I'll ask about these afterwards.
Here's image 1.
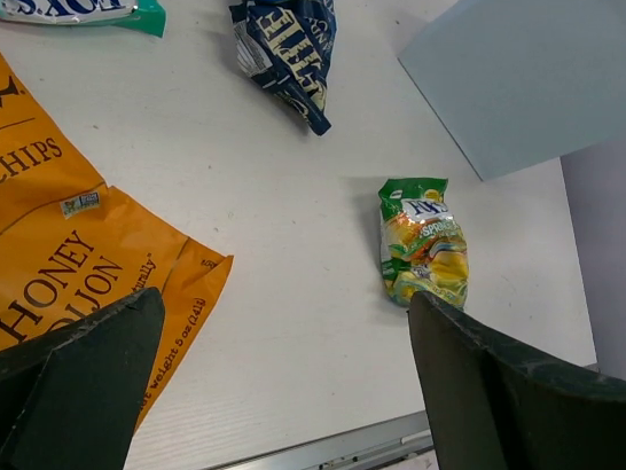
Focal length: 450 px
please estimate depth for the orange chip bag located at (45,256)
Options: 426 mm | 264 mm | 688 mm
264 mm
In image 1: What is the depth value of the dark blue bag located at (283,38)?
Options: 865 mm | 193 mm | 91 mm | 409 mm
409 mm
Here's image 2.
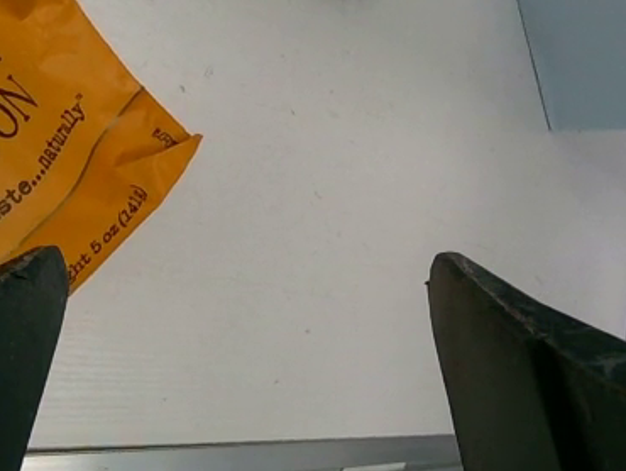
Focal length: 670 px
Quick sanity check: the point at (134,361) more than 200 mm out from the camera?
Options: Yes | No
Yes
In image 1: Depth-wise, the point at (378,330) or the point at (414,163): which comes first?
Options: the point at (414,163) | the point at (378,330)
the point at (378,330)
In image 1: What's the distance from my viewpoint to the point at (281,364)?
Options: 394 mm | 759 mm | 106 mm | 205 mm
394 mm
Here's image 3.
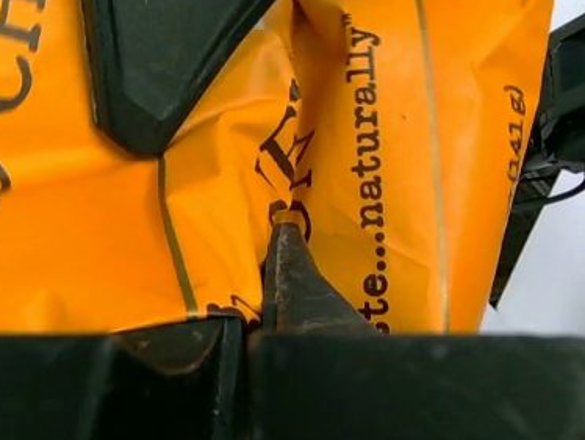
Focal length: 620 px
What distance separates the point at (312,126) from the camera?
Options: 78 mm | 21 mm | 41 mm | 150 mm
150 mm
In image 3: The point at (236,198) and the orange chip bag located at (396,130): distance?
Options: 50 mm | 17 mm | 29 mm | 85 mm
50 mm
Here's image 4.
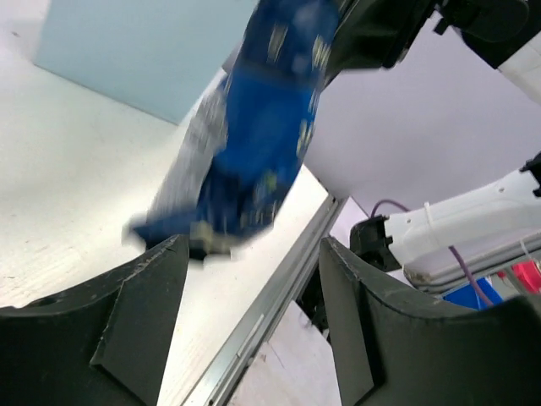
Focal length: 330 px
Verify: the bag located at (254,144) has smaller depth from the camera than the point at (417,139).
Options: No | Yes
Yes
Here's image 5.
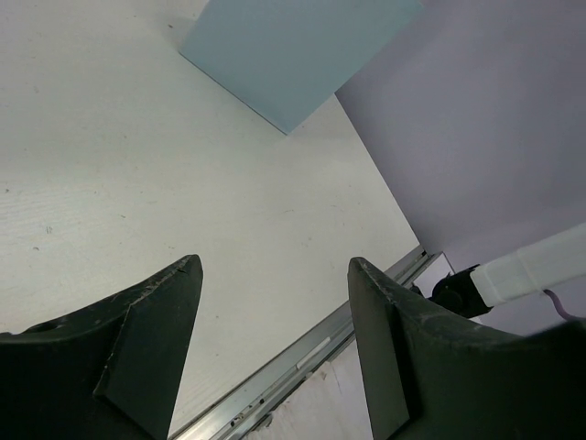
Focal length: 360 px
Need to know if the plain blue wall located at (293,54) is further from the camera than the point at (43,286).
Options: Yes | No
Yes
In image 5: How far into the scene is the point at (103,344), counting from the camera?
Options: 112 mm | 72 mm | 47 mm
72 mm
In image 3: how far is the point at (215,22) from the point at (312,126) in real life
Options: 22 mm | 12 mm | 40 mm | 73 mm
40 mm
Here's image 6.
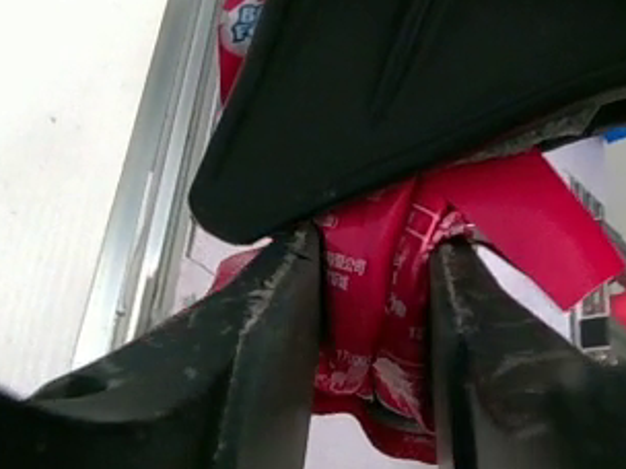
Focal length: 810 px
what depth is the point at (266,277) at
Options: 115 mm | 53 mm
115 mm
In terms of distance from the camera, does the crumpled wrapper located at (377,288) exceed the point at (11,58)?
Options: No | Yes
No
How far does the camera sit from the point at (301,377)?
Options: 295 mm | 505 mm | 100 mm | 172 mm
100 mm
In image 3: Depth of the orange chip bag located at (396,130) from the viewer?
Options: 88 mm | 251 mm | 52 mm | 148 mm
148 mm
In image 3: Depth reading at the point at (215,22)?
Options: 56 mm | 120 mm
120 mm
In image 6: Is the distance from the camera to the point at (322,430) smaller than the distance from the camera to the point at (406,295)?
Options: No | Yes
No
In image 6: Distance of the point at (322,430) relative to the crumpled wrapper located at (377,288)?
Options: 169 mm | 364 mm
364 mm
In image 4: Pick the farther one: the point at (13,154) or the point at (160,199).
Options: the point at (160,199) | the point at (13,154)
the point at (13,154)
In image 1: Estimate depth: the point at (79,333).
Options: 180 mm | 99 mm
99 mm
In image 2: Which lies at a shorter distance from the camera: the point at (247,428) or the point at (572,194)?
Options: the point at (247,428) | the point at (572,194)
the point at (247,428)
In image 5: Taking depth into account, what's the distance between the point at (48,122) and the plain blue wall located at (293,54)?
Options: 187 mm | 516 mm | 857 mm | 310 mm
310 mm
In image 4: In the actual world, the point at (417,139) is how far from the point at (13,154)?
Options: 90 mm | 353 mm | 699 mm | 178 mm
699 mm
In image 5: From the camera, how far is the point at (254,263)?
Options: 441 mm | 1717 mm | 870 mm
441 mm
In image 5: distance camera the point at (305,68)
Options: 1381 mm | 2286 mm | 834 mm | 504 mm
504 mm
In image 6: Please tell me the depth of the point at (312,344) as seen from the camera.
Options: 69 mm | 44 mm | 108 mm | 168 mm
108 mm
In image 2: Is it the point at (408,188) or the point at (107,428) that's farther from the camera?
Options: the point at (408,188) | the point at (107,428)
the point at (408,188)
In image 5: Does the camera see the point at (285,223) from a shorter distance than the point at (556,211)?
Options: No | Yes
Yes
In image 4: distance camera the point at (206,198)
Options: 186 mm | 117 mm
186 mm
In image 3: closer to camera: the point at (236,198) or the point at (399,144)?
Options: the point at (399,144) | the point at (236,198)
the point at (236,198)
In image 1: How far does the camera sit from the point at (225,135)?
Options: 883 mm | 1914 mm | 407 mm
407 mm
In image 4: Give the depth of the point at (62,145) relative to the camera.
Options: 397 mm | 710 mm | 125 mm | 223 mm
397 mm
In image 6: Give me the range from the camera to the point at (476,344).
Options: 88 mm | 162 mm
88 mm
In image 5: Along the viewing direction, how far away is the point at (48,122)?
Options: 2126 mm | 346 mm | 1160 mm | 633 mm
346 mm
